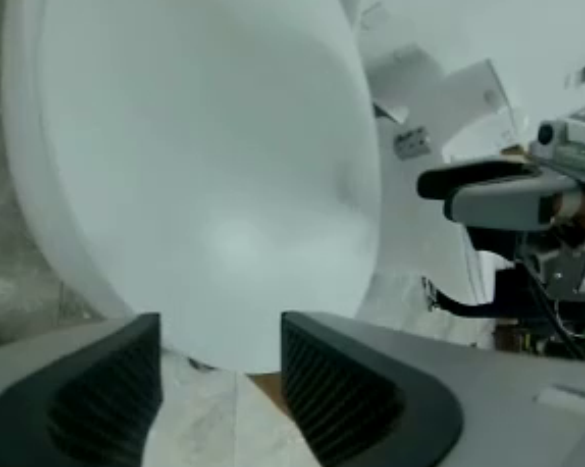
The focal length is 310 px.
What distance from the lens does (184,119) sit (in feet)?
0.608

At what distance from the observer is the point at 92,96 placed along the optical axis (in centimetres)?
13.6

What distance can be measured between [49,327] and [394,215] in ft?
3.330

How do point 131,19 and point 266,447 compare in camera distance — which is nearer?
point 131,19

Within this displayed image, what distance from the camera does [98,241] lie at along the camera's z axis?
141 millimetres

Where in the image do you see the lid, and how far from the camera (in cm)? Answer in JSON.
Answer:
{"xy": [202, 117], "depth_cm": 19.6}

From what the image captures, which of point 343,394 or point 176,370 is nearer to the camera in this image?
point 343,394

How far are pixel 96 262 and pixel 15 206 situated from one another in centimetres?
42.5

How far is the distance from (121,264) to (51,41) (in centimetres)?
13.3

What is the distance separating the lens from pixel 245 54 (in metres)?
0.225

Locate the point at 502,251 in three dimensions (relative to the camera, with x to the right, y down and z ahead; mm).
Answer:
(175, 21, 249)

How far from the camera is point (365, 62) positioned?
1.021 metres

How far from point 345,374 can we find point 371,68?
1203 millimetres

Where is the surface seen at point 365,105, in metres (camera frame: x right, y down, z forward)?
(0.101, -0.164, 0.386)

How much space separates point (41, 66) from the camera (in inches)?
4.43

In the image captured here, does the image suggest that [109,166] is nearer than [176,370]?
Yes

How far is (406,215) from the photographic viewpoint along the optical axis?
104.1cm

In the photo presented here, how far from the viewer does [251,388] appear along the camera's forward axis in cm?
76.1
